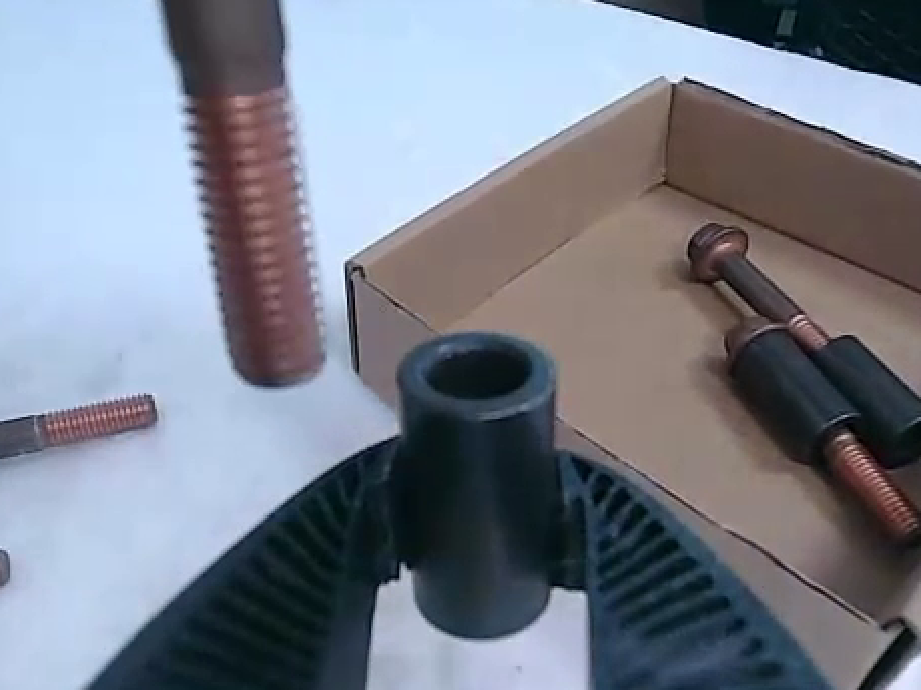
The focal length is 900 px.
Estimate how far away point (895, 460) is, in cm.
23.8
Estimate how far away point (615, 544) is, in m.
0.109
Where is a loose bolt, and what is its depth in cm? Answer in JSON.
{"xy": [7, 436], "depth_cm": 23.2}
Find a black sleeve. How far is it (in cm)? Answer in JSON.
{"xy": [476, 486], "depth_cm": 11.4}
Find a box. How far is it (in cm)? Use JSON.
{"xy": [693, 131], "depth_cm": 32.3}
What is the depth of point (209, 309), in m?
0.286
